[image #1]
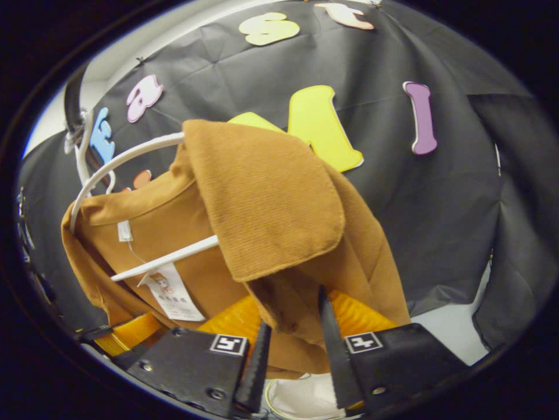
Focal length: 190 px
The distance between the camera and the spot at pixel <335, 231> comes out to 86 millimeters.
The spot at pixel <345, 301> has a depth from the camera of 100 millimeters.
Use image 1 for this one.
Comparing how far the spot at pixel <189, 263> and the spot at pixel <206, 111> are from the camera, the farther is the spot at pixel <206, 111>.
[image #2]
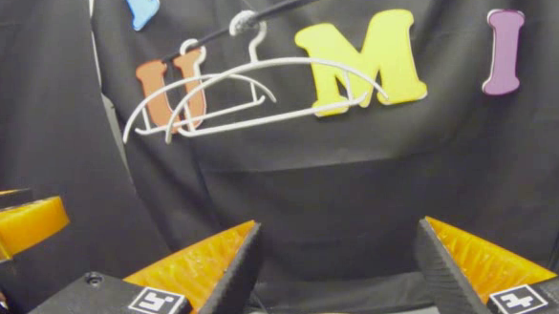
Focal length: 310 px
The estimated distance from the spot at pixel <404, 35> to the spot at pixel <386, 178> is 484 millimeters.
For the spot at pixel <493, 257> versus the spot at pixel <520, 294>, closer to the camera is the spot at pixel <520, 294>.
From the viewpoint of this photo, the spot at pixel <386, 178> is 898 millimeters away.
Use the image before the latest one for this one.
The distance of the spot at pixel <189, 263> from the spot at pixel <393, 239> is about 661 millimeters.
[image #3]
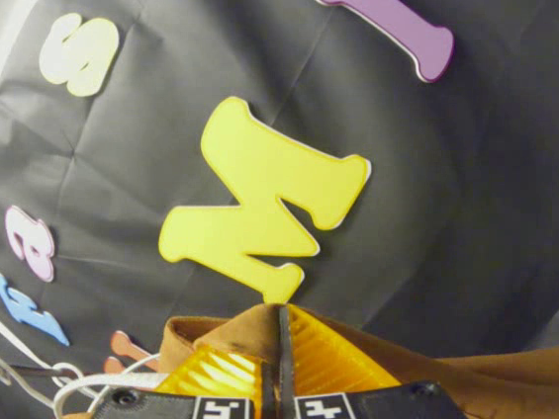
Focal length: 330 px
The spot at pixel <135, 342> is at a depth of 644 millimeters.
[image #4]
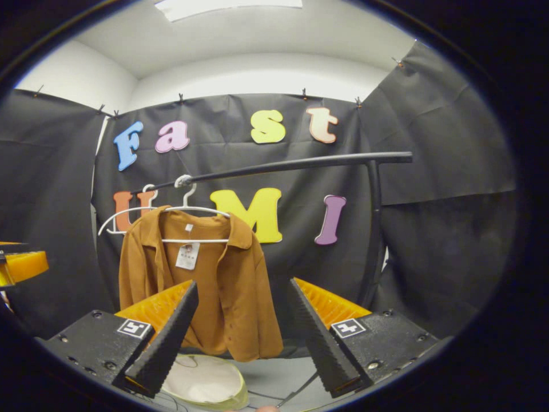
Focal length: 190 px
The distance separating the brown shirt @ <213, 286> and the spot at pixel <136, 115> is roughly 1188 millimeters.
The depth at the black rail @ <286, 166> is 305 millimeters.
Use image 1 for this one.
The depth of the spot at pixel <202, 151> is 73 millimeters.
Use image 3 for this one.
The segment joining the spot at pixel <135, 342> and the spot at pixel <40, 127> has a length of 614 millimeters.
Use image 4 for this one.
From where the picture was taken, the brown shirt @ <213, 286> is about 438 millimeters away.
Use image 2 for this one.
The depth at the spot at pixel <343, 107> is 828 millimeters.
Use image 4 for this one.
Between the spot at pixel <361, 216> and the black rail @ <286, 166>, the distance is 857 millimeters.
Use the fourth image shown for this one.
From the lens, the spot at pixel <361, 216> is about 990 millimeters away.
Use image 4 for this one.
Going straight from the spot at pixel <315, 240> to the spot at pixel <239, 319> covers 612 millimeters.
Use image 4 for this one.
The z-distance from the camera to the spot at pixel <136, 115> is 773 millimeters.
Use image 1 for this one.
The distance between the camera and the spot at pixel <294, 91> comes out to 409 millimeters.
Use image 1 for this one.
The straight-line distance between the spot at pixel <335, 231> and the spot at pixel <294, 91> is 495 millimeters.
